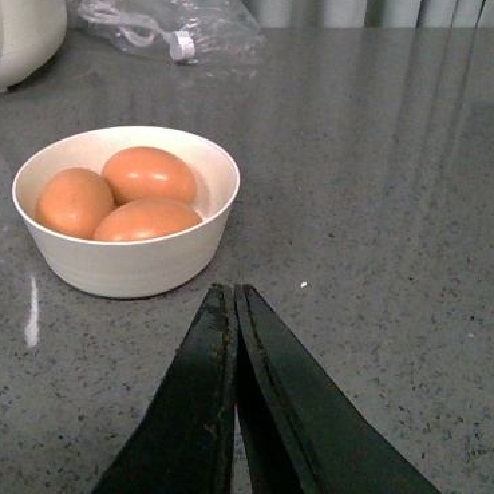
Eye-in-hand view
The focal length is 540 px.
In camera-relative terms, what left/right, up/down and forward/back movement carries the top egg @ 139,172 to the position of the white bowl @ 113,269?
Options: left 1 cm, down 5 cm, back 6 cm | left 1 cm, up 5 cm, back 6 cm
left 1 cm, down 5 cm, back 6 cm
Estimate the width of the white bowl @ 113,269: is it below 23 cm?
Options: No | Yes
Yes
